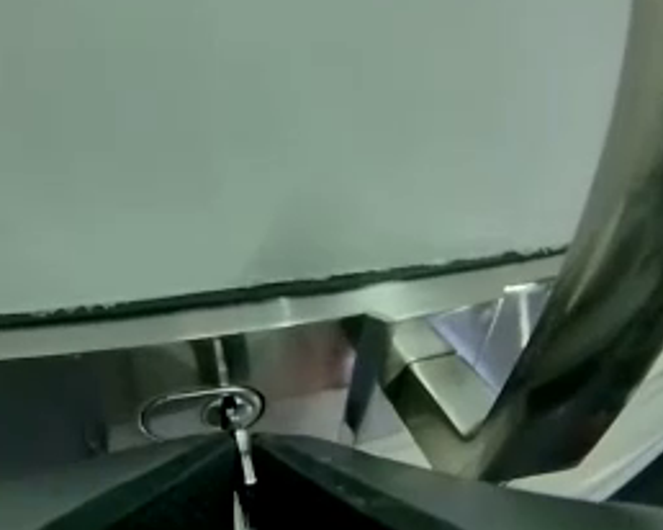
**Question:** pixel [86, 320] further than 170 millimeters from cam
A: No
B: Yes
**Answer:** A

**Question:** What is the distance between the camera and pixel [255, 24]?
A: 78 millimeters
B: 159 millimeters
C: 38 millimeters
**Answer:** A

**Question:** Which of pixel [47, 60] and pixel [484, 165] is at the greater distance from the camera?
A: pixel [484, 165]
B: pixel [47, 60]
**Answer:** A

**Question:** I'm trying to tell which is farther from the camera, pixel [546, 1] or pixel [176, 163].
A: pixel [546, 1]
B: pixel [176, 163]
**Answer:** A

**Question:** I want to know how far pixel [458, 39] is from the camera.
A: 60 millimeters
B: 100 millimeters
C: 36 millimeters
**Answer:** B

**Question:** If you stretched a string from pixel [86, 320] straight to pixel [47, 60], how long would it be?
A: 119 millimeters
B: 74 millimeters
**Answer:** B

